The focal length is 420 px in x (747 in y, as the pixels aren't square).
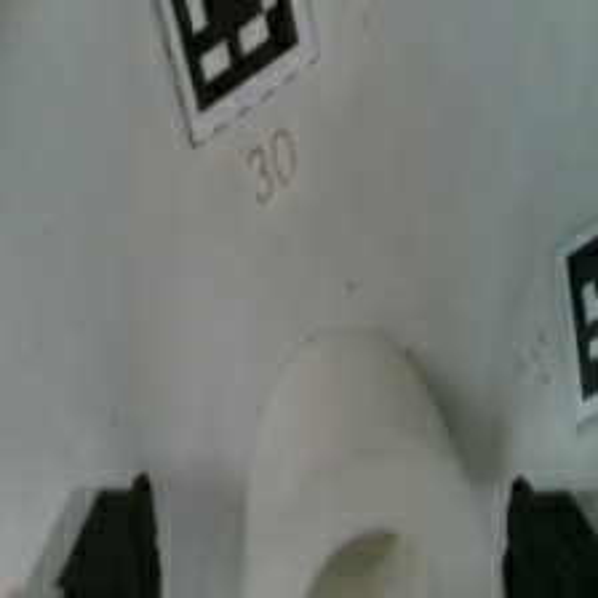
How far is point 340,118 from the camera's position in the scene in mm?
80

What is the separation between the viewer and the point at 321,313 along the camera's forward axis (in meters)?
0.086

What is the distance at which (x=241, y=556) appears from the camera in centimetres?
9.3

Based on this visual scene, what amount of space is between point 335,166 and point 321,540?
3.9cm

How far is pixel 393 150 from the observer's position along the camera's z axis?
0.267 ft

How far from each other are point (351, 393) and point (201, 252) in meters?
0.033

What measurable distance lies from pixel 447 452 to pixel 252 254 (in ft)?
0.134

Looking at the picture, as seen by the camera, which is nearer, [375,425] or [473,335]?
[375,425]

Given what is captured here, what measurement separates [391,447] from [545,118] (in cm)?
5.1

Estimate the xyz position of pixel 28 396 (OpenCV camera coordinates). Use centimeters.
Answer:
(-5.5, 1.1, 8.4)

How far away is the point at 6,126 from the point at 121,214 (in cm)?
2.2

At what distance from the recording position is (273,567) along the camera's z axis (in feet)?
0.211

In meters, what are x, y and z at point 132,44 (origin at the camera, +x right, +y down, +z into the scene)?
(-0.031, -0.025, 0.076)

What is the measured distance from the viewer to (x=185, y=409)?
87mm

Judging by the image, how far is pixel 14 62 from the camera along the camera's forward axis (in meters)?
0.075

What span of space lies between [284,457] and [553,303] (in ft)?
0.197

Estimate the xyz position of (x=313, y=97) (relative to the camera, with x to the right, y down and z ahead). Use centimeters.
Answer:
(0.2, -2.1, 7.9)

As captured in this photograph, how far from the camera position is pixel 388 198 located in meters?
0.083

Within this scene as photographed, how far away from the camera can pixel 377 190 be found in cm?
8.2
